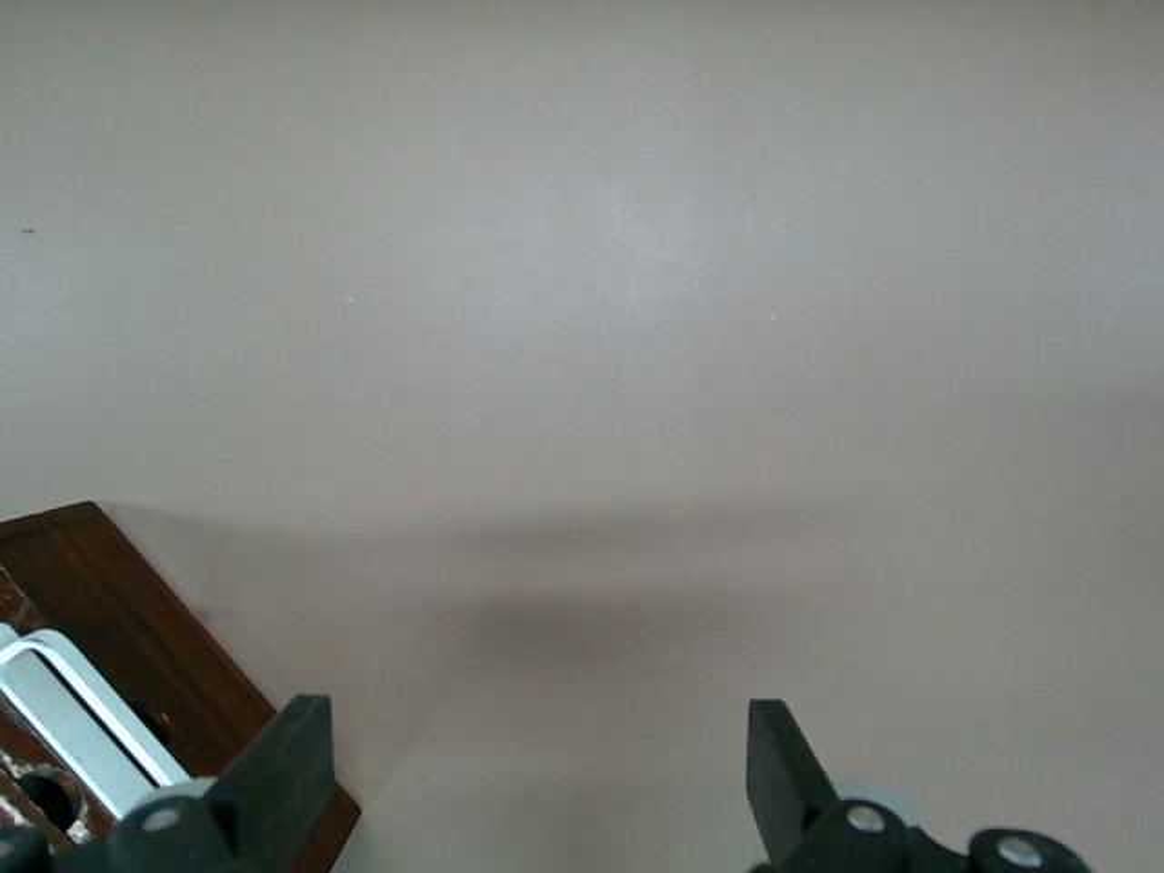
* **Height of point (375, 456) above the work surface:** 0.0 inches
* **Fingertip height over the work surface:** 15.9 inches
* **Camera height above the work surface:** 21.9 inches
